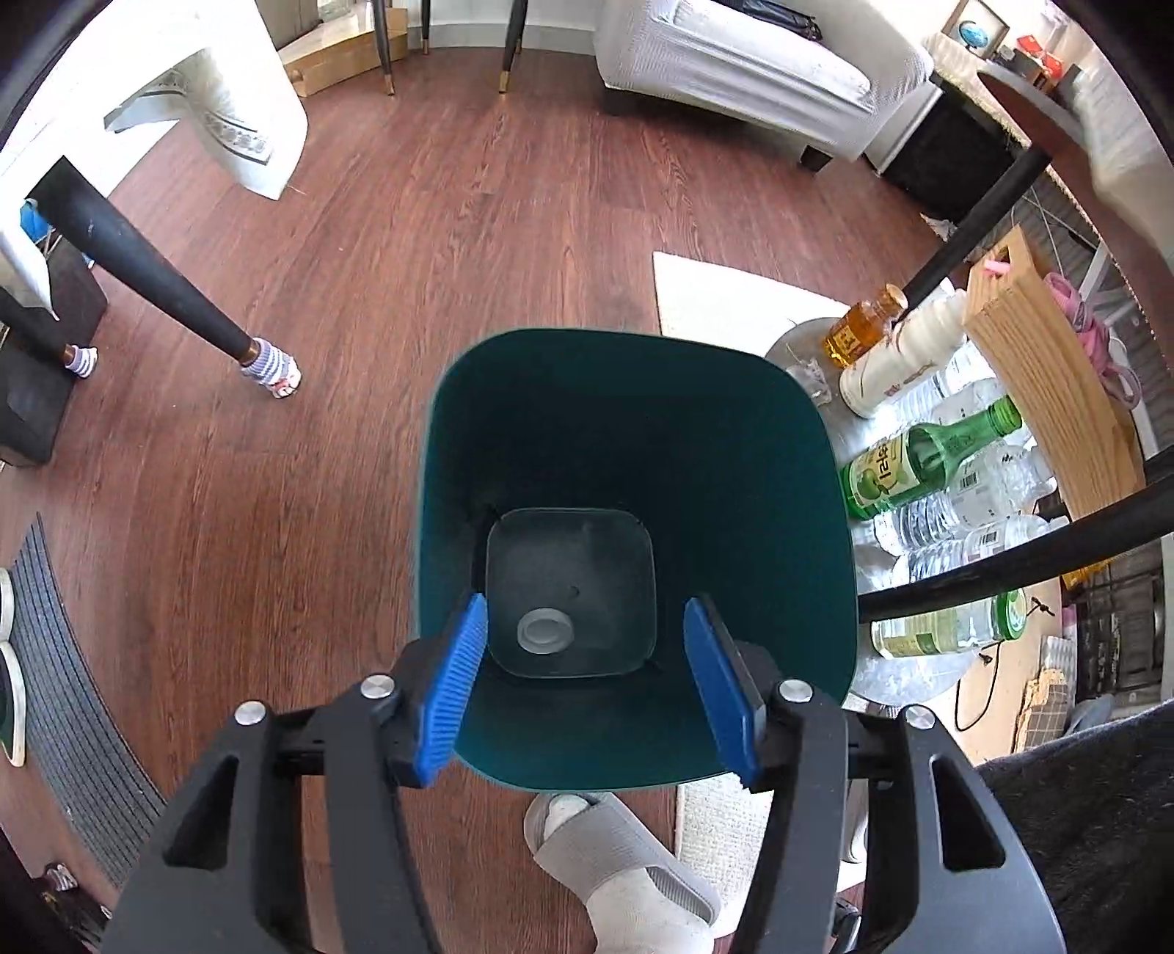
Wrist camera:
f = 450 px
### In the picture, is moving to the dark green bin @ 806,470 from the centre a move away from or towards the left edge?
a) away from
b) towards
a

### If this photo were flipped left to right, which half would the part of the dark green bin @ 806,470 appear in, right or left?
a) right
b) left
b

